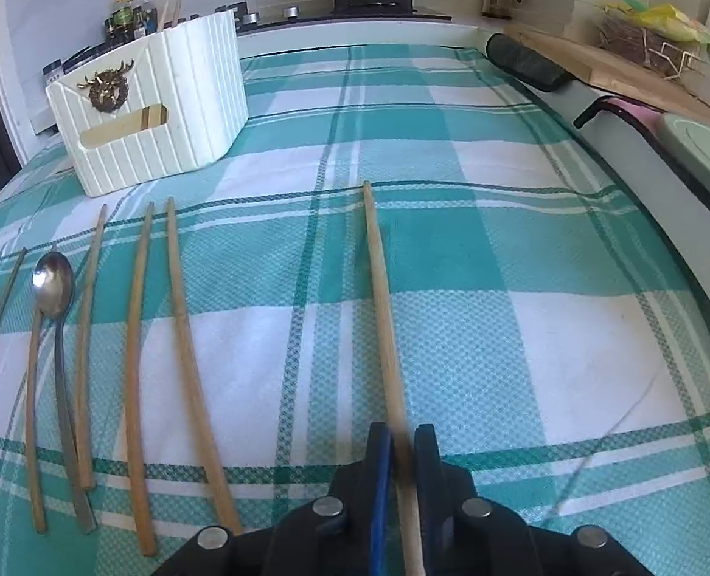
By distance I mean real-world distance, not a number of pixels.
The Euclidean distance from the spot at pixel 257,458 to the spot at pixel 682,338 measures 20.8 centimeters.
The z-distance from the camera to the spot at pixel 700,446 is 9.8 centimeters.
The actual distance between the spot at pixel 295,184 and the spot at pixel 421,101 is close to 20.2 centimeters.
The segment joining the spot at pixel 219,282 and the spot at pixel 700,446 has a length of 24.7 centimeters.
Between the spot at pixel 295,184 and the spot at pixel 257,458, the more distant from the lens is the spot at pixel 295,184.
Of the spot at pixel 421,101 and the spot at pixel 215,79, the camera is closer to the spot at pixel 215,79.
